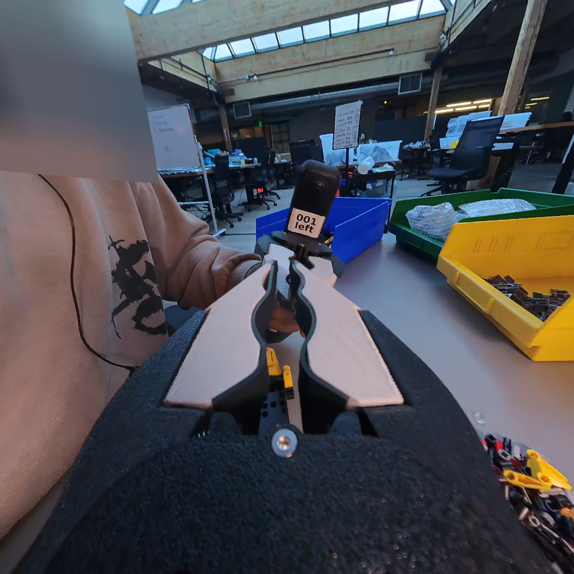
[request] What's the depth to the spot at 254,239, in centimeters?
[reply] Depth: 307.3 cm.
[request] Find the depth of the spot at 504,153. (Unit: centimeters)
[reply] It's about 301.6 cm away.
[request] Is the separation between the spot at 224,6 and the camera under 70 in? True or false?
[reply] False
